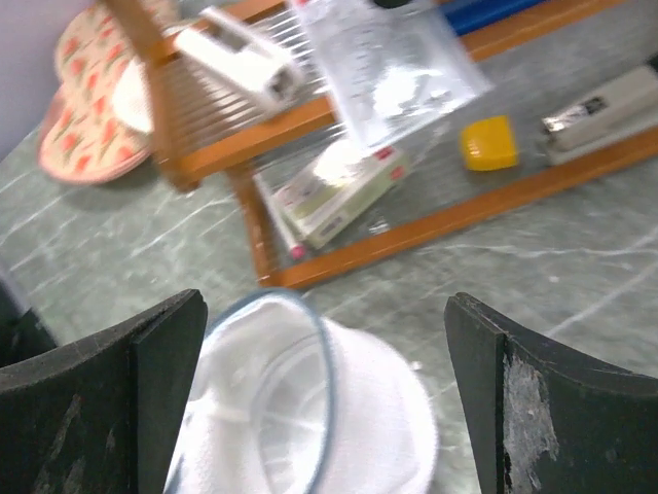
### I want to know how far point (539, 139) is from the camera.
Depth: 0.395 metres.

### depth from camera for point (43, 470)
0.070 metres, roughly.

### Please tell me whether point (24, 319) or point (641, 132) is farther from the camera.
point (24, 319)

